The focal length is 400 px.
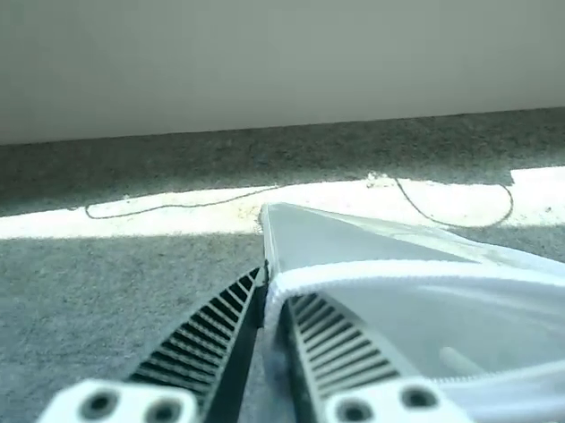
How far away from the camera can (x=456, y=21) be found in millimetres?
428

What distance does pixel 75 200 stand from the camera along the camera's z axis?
413 millimetres

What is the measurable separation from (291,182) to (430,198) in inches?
5.30

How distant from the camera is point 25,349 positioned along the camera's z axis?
0.938ft

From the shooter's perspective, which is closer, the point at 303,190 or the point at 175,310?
the point at 175,310

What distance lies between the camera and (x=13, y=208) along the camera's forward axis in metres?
0.409

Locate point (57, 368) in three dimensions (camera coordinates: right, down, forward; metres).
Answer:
(-0.152, 0.106, 0.274)

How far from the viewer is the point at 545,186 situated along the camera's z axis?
1.267ft

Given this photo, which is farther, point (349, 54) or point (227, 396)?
point (349, 54)

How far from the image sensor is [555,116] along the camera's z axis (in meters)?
0.481

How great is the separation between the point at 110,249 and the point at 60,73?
234 mm

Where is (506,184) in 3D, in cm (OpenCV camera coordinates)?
(21.5, -2.6, 39.0)

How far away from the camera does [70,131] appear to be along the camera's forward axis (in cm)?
50.2

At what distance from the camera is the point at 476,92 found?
481 mm

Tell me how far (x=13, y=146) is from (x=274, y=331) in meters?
0.521

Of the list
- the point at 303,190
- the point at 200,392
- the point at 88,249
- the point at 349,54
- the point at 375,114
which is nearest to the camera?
the point at 200,392

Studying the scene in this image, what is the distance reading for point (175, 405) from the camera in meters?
0.073

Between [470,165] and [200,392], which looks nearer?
[200,392]

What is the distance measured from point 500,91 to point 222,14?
33.2 cm

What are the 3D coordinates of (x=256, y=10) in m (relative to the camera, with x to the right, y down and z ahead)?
(-0.027, -0.206, 0.415)

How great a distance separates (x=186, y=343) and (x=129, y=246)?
0.288 m

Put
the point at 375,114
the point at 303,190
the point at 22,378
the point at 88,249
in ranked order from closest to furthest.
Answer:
the point at 22,378
the point at 88,249
the point at 303,190
the point at 375,114
